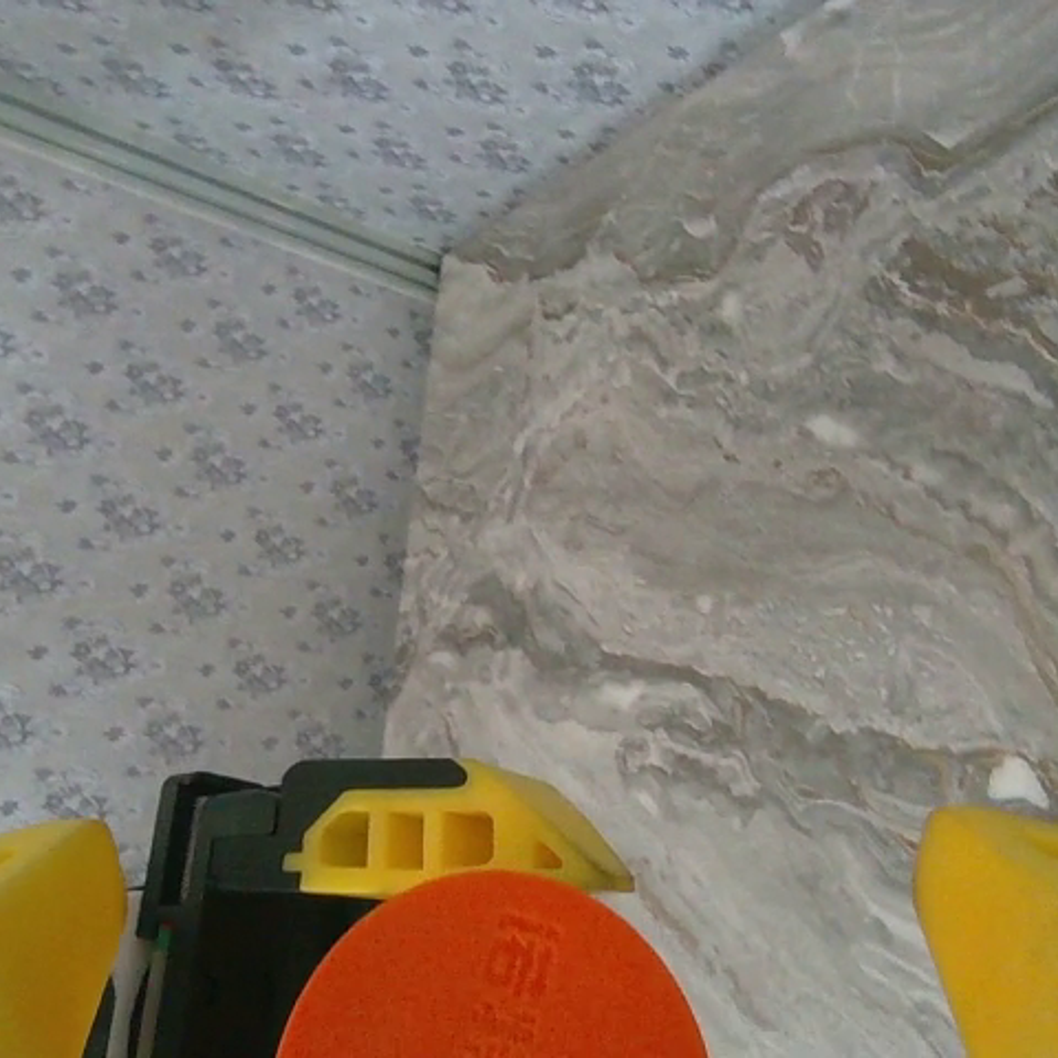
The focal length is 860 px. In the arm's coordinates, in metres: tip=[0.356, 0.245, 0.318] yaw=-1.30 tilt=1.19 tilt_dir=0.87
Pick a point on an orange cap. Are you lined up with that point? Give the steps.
Orange cap: at (486, 964)
Going straight down, the gripper lands: right of the image
Gap right in the image: about -0.011 m
Gap up in the image: about -0.011 m
Image right, in the arm's axes = (cos(yaw), sin(yaw)) = (cos(-1.30), sin(-1.30)) = (0.267, -0.964)
Image up, in the arm's axes = (-sin(yaw), cos(yaw)) = (0.964, 0.267)
Move = gap right * image right + gap up * image up = -0.011 * (0.267, -0.964) + (-0.011) * (0.964, 0.267) = (-0.014, 0.008) m
Target = tip + move = (0.356, 0.245) + (-0.014, 0.008) = (0.342, 0.253) m
Distance to move = sqrt((-0.014)^2 + 0.008^2) = 0.016 m
Lined up (within 0.02 m)? 0.016 < 0.02, so yes
